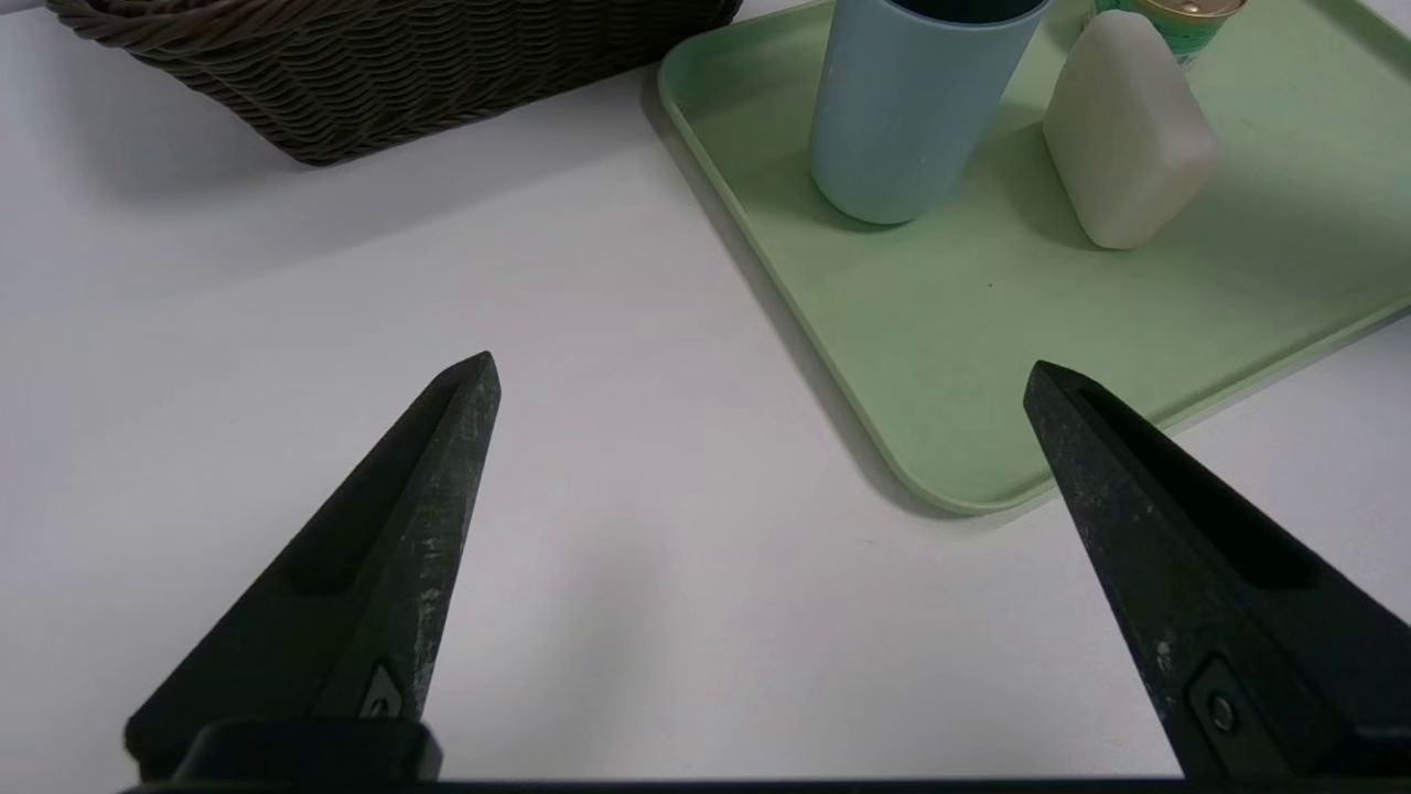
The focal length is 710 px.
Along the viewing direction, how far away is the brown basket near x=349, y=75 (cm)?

Approx. 27.5 cm

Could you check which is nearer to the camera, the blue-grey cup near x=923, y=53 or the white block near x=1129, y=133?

The blue-grey cup

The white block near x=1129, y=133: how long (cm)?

Approx. 8.7 cm

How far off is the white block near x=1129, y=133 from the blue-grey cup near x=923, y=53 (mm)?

Approx. 108 mm

